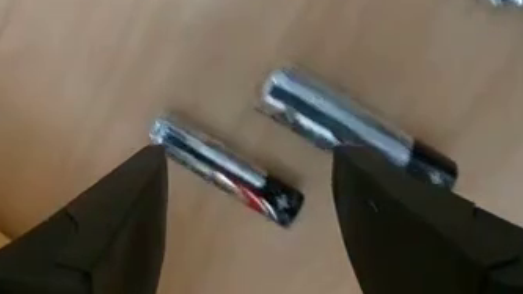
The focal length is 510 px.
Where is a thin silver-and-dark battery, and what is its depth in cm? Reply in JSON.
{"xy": [223, 172], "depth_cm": 13.1}
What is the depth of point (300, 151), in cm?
13.3
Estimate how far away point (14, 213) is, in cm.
15.0
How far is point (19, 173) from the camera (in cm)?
14.7
